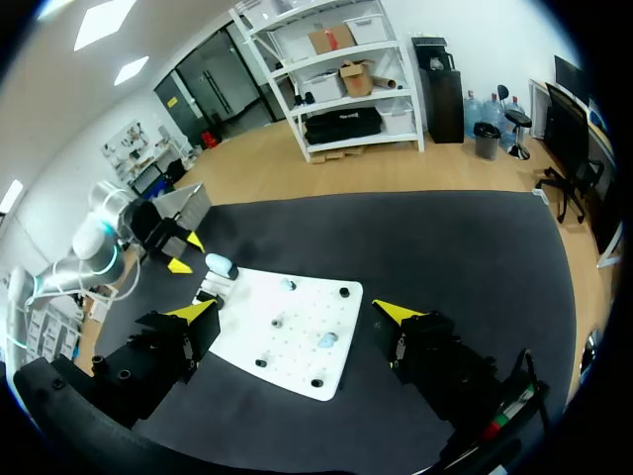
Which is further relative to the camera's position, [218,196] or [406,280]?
[218,196]

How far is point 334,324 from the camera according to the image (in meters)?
0.245

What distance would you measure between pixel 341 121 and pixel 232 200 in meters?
1.425

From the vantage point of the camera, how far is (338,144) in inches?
74.52

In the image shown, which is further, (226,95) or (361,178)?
(226,95)

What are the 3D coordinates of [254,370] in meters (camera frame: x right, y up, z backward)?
(-0.065, -0.189, -0.233)

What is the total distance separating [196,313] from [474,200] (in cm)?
41.4

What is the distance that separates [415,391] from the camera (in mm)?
154

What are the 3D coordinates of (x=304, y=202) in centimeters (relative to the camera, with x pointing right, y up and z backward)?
(0.3, 6.1, -44.0)

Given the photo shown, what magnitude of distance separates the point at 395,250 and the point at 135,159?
5591 millimetres

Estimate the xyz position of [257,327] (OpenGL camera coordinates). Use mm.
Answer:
(-66, -139, -278)

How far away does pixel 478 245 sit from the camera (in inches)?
9.00

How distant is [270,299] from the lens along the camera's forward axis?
0.303m

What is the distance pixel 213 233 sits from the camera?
0.496m

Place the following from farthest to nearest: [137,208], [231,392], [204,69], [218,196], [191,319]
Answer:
[204,69] > [218,196] > [137,208] > [231,392] > [191,319]

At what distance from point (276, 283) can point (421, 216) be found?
26.0cm

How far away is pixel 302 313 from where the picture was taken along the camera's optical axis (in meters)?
0.270

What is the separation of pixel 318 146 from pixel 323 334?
6.603ft

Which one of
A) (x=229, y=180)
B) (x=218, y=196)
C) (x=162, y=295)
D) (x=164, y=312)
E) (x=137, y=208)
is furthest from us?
(x=229, y=180)

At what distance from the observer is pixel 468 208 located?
273mm

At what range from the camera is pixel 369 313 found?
0.795 ft

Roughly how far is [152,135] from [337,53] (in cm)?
498.5

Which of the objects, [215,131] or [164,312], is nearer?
[164,312]
